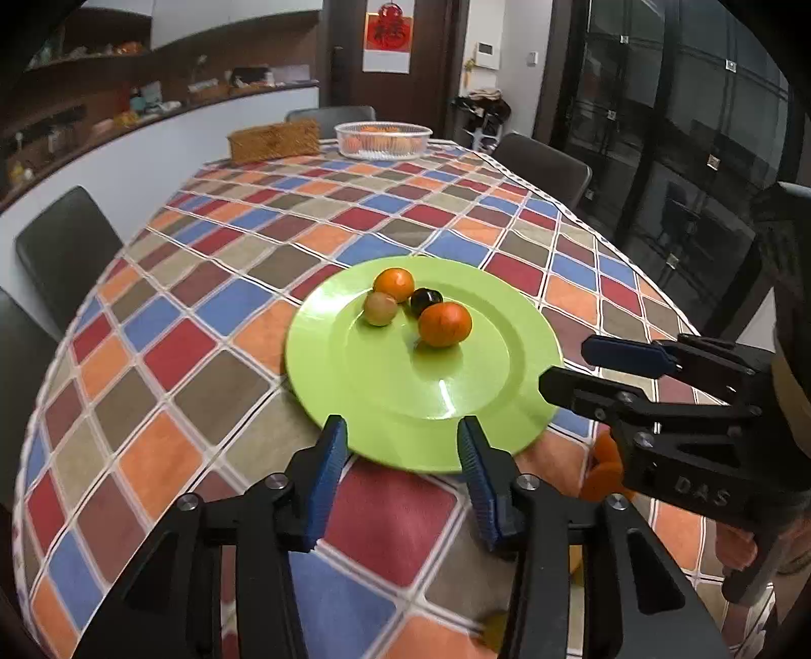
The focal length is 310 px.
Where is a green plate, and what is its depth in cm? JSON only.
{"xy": [405, 396], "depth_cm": 21.6}
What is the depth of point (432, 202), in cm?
48.0
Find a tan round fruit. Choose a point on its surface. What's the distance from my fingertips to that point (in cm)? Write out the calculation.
Where the fingertips would meet: at (401, 426), depth: about 13.1 cm
Tan round fruit: at (380, 309), depth: about 24.6 cm
Forward = object depth - fingertip depth = 24.6 - 13.1 = 11.5 cm
Right of the fingertips: about -1.7 cm
Down from the fingertips: about -6.2 cm
Total distance = sqrt(forward^2 + right^2 + down^2) = sqrt(11.5^2 + (-1.7)^2 + (-6.2)^2) = 13.2 cm
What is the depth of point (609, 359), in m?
0.152
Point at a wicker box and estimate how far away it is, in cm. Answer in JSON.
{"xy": [273, 140], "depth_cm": 64.7}
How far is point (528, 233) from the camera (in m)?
0.431
